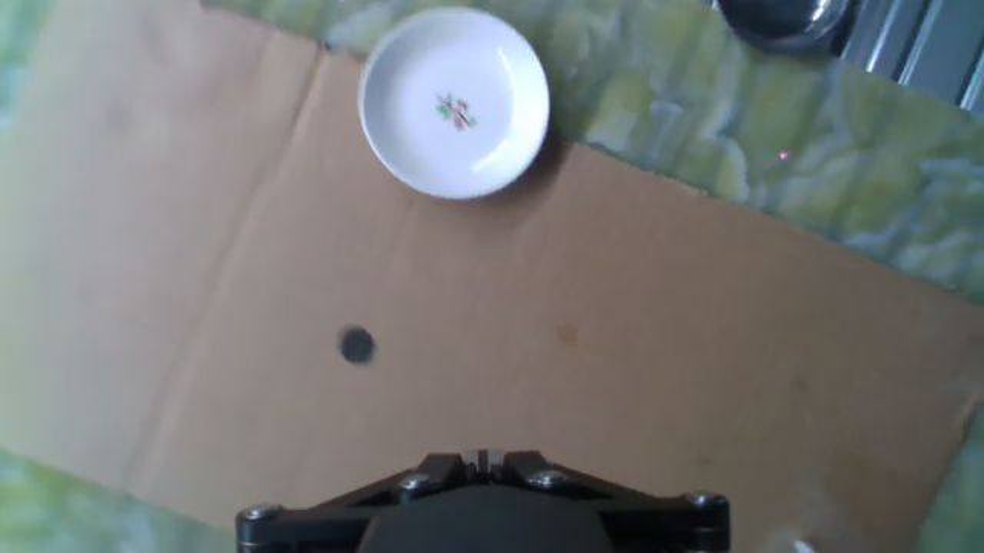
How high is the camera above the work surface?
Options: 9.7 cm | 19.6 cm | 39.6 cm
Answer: 39.6 cm
